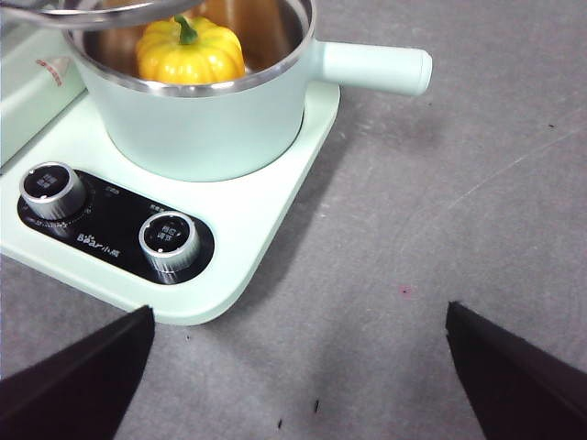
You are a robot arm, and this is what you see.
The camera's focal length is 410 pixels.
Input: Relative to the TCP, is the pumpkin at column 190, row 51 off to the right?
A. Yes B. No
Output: B
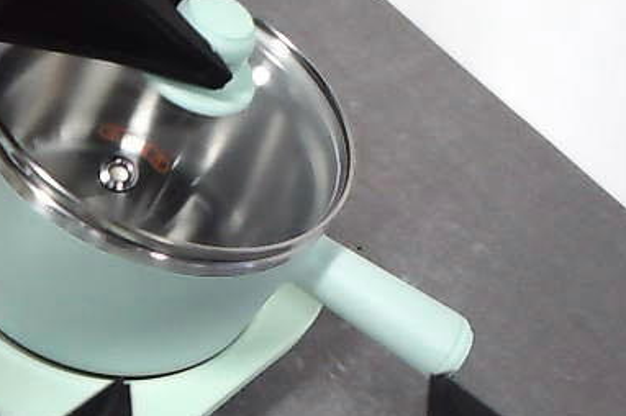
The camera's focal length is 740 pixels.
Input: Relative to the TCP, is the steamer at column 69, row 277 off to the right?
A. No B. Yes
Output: A
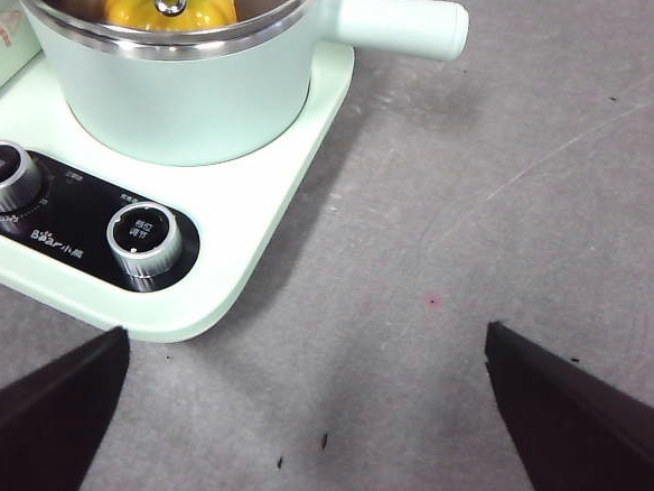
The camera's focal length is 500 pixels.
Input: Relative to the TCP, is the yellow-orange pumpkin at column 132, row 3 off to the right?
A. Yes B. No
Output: B
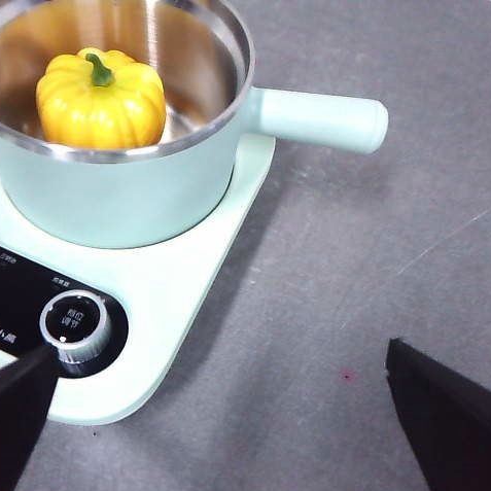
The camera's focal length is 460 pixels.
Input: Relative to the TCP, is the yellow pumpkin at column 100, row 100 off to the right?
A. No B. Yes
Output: A
